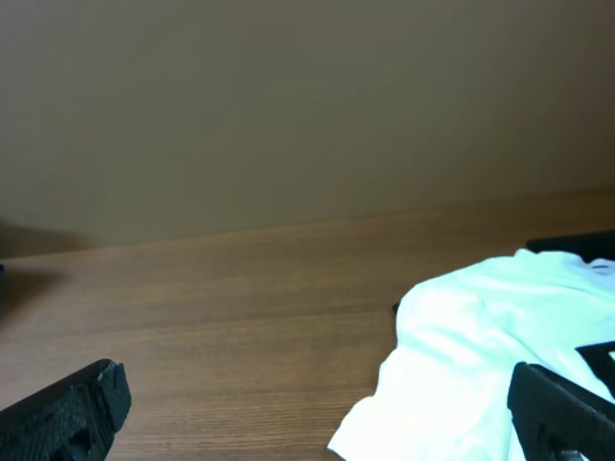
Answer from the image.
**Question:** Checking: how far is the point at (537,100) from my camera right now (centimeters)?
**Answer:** Estimated at 51.9 centimeters.

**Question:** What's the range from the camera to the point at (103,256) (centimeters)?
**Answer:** Depth: 64.6 centimeters.

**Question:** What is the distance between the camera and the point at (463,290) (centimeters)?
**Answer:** 39.2 centimeters from the camera.

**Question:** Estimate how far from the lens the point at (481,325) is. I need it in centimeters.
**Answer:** About 34.9 centimeters.

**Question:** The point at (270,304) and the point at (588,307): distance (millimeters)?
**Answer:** It comes to 302 millimeters.

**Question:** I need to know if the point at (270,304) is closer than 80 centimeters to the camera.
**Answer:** Yes.

